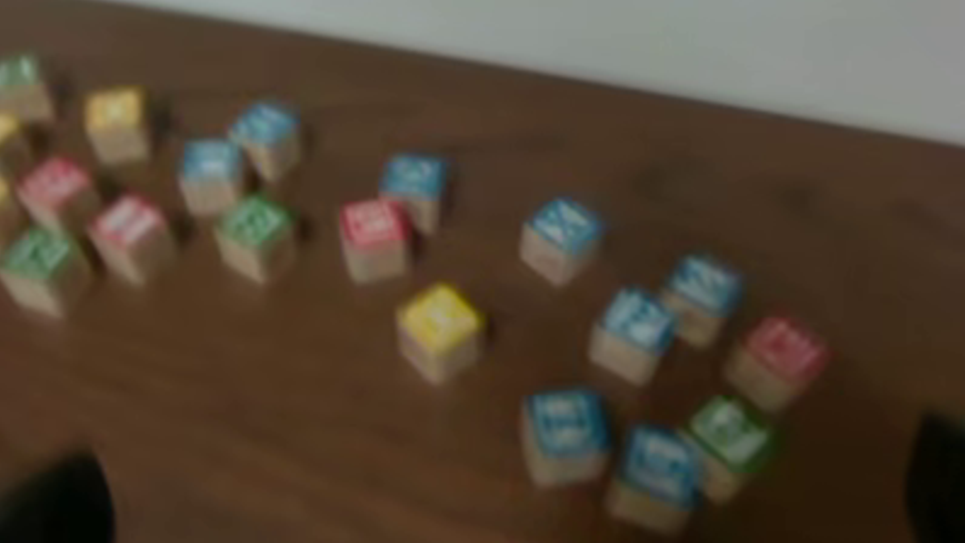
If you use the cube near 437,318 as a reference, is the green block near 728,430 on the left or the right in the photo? Right
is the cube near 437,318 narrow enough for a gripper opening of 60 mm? Yes
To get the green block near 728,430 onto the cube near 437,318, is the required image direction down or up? Up
